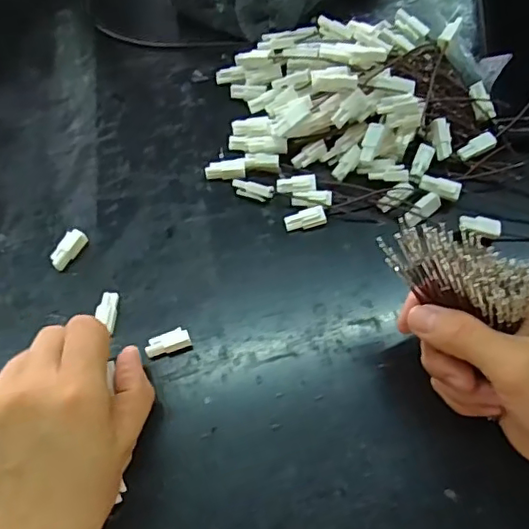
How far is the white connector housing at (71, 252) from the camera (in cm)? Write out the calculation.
Edges: (83, 232), (54, 269)
True span ≈ 2.8 cm
Span in pixels = √((83 − 54)² + (269 − 232)²) = 47 px
Focal length ≈ 580 px
Depth = focal length × true span ÷ span in pixels = 580 × 2.8 ÷ 47 = 34.6 cm
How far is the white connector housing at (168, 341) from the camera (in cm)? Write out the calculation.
Edges: (144, 351), (190, 336)
True span ≈ 2.7 cm
Span in pixels = √((190 − 144)² + (351 − 336)²) = 48 px
Depth = focal length × true span ÷ span in pixels = 580 × 2.7 ÷ 48 = 32.6 cm
